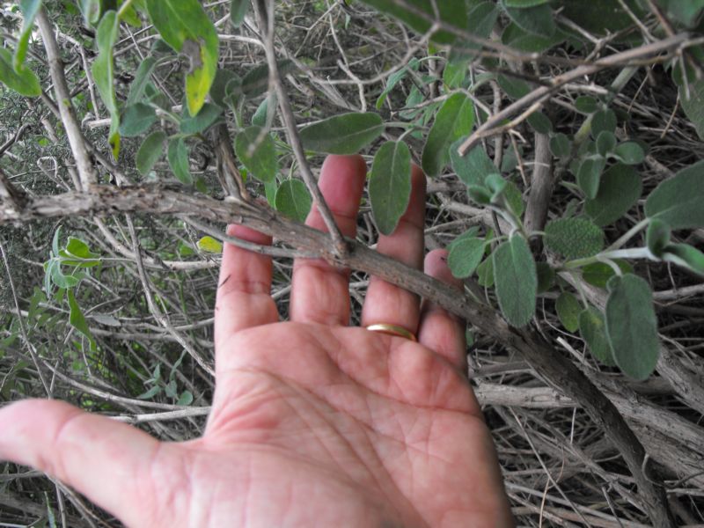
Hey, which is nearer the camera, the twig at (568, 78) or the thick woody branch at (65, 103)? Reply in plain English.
When the twig at (568, 78) and the thick woody branch at (65, 103) are compared by distance to the camera, the closer is the twig.
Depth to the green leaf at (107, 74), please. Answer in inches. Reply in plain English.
The depth of the green leaf at (107, 74) is 13.4 inches.
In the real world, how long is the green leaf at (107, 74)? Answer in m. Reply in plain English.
Along its longest axis, the green leaf at (107, 74) measures 0.052 metres.
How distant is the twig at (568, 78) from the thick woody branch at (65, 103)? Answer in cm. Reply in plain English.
The real-world distance between the thick woody branch at (65, 103) and the twig at (568, 78) is approximately 20.5 centimetres.
